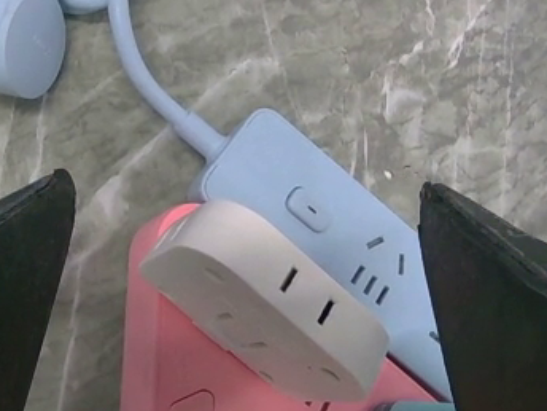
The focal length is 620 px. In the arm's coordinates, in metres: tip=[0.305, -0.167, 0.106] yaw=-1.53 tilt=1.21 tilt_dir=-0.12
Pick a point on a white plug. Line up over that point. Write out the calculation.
White plug: at (225, 265)
Spot straight below the gripper: (232, 198)
Gap right in the image ≈ -0.003 m
Gap up in the image ≈ -0.017 m
Image right, in the arm's axes = (cos(yaw), sin(yaw)) = (cos(-1.53), sin(-1.53)) = (0.041, -0.999)
Image up, in the arm's axes = (-sin(yaw), cos(yaw)) = (0.999, 0.041)
Move = gap right * image right + gap up * image up = -0.003 * (0.041, -0.999) + (-0.017) * (0.999, 0.041) = (-0.017, 0.002) m
Goal = tip + move = (0.305, -0.167) + (-0.017, 0.002) = (0.288, -0.165) m
Distance to move = sqrt((-0.017)^2 + 0.002^2) = 0.017 m
Lined up before the move (within 0.02 m)? 0.017 < 0.02, so yes
